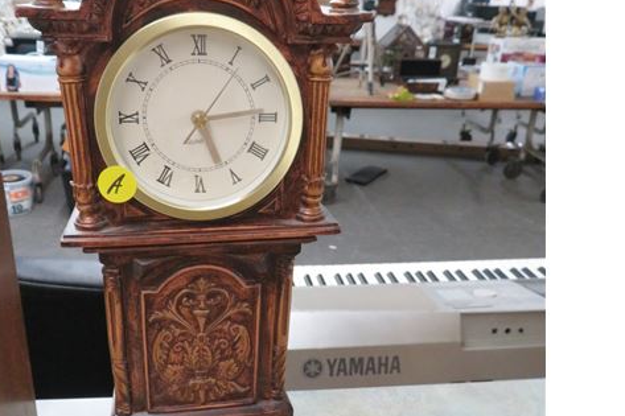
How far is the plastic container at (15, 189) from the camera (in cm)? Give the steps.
Edges: (15, 168), (24, 213)
Actual span ≈ 29.0 cm
Span in the image = √((24 - 15)² + (213 - 168)²) = 46 px
Focal length ≈ 570 px
Distance = focal length · actual span / span in the image = 570 · 29.0 / 46 = 359.3 cm
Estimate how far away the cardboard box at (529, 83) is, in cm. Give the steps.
Edges: (529, 62), (529, 97)
Actual span ≈ 24.1 cm
Span in the image = 97 - 62 = 35 px
Distance = focal length · actual span / span in the image = 570 · 24.1 / 35 = 392.5 cm
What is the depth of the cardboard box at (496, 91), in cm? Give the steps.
Edges: (478, 91), (515, 91)
Actual span ≈ 24.0 cm
Span in the image = 515 - 478 = 37 px
Distance = focal length · actual span / span in the image = 570 · 24.0 / 37 = 369.7 cm
